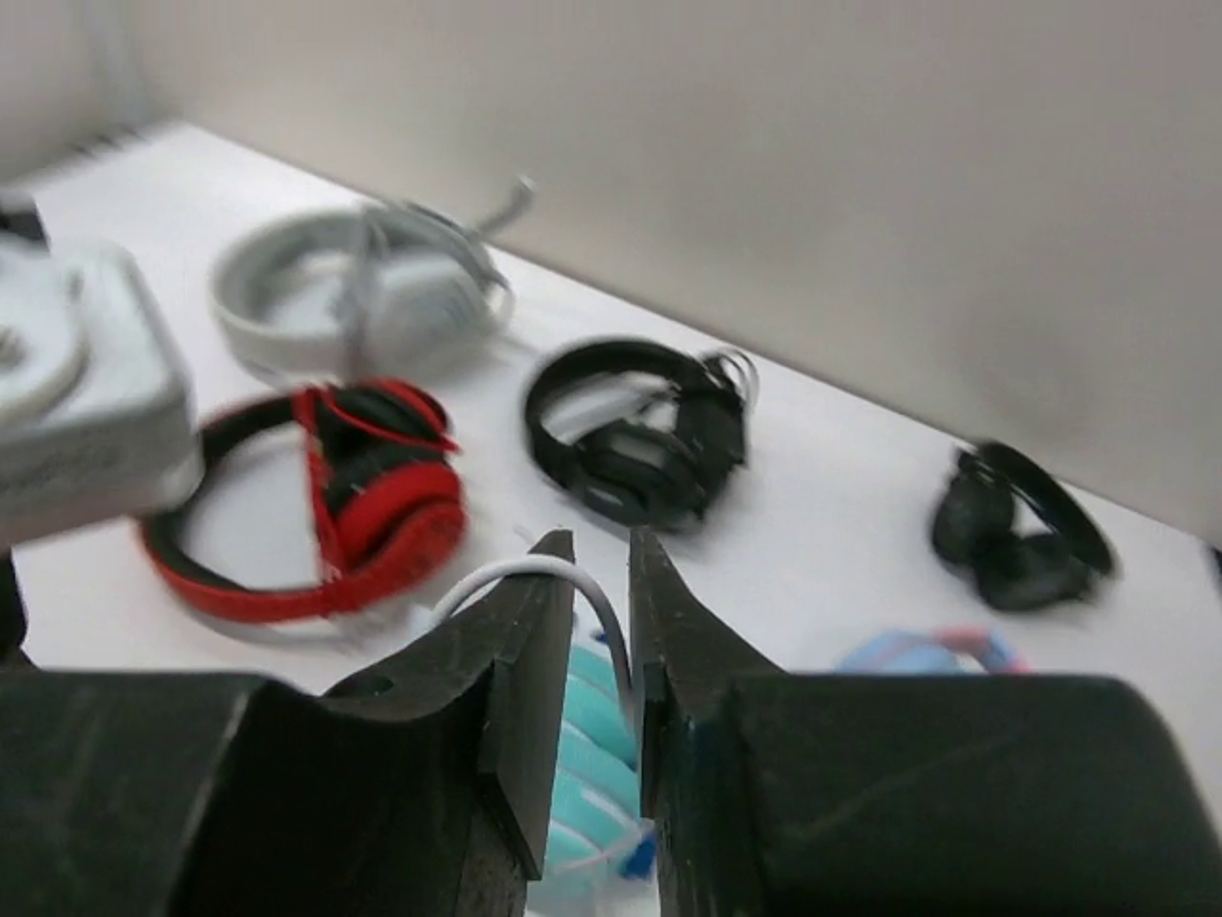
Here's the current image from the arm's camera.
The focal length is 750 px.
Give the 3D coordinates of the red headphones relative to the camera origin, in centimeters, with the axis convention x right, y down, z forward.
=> [-13.4, 1.6, 41.2]
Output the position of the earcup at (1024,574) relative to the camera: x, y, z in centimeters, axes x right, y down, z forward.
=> [28.7, 8.8, 53.9]
